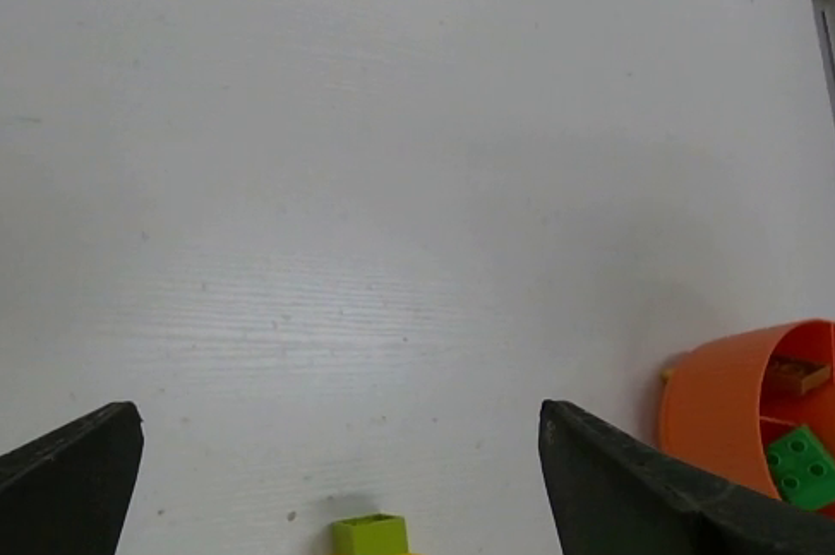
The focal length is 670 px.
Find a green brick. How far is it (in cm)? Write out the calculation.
Pixel: (811, 480)
Opposite edges: (778, 440), (829, 504)
Size in the image = √((829 - 778)² + (504 - 440)²) = 82 px
True size ≈ 4.8 cm
Distance = focal length · true size / size in the image = 670 · 4.8 / 82 = 39.2 cm
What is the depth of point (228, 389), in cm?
36.8
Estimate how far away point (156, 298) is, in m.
0.36
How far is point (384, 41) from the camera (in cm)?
44.7
